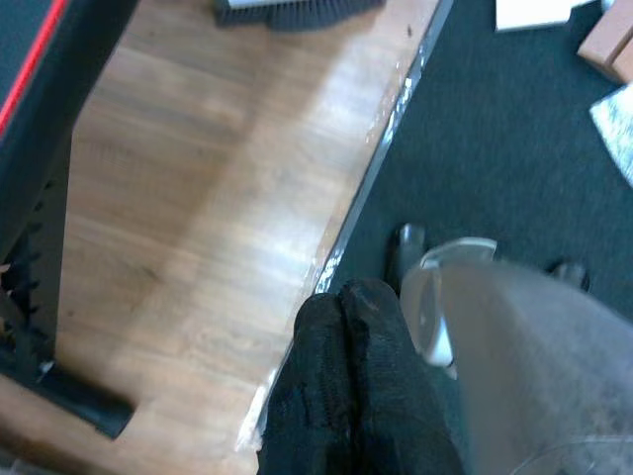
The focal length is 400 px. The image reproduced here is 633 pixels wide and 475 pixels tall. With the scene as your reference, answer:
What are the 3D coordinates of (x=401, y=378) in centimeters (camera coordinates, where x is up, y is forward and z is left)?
(-2.3, 6.5, -1.3)

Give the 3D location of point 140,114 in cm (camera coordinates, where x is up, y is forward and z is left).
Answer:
(20.9, 68.6, 30.4)

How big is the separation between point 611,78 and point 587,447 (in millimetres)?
720

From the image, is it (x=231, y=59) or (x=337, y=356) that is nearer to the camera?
(x=337, y=356)

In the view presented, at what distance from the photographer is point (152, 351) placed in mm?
730

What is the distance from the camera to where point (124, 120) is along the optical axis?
0.687m

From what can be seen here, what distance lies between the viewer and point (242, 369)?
72.3 centimetres

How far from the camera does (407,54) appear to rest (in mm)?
653

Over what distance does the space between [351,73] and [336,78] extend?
26 mm

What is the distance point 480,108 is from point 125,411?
811mm

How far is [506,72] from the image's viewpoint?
643 mm

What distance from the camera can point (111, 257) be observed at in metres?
0.716

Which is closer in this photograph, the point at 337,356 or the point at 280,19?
the point at 337,356

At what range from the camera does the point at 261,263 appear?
70.1 cm

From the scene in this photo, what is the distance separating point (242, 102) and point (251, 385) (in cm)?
49.8

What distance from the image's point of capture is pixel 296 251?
0.696 metres

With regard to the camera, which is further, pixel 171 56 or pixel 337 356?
pixel 171 56

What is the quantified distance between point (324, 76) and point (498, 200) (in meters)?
0.354

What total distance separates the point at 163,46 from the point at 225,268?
0.392 m

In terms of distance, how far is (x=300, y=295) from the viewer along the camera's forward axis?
0.696m

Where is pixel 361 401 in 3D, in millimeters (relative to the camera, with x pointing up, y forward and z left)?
(-25, 62, -7)
